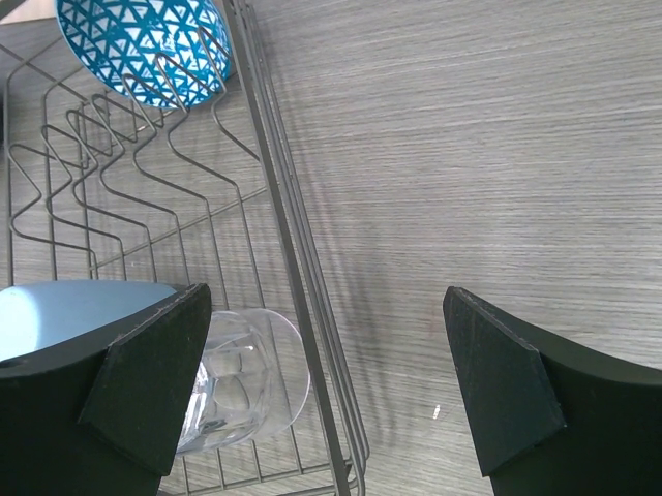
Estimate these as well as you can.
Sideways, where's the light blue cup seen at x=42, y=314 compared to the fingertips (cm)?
Measured left/right from the fingertips, the light blue cup seen at x=42, y=314 sits 14.8 centimeters left.
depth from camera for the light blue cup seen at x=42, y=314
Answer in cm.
Seen from the camera, the light blue cup seen at x=42, y=314 lies at a depth of 20.8 centimeters.
